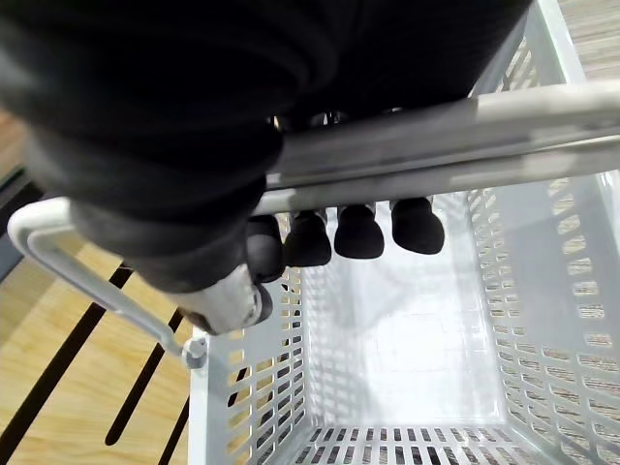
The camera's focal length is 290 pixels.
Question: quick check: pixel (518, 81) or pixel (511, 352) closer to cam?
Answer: Pixel (518, 81).

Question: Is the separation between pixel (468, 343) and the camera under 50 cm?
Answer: Yep.

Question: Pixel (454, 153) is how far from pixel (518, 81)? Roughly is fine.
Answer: About 18 cm.

